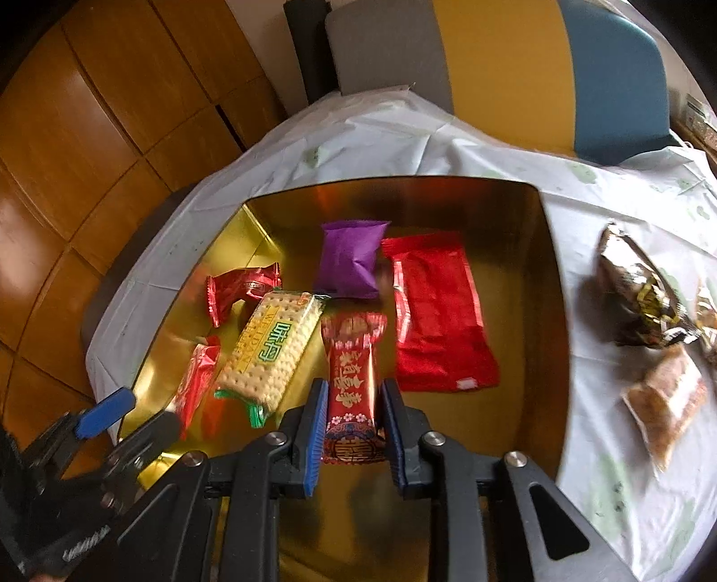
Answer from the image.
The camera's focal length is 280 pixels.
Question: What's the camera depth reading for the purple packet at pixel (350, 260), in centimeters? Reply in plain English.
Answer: Roughly 19.5 cm from the viewpoint.

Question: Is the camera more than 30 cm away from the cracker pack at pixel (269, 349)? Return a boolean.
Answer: False

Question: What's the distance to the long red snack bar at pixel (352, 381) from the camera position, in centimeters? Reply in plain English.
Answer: The long red snack bar at pixel (352, 381) sits about 11.6 cm away.

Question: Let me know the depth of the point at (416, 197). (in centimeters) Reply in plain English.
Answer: It's roughly 20.1 cm from the lens.

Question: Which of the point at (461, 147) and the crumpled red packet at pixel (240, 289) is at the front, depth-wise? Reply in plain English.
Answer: The crumpled red packet at pixel (240, 289) is closest.

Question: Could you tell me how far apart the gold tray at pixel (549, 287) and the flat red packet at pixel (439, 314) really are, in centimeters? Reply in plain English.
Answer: ~7.1 cm

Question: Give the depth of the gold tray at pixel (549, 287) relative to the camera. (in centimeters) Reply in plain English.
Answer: Depth: 12.6 cm.

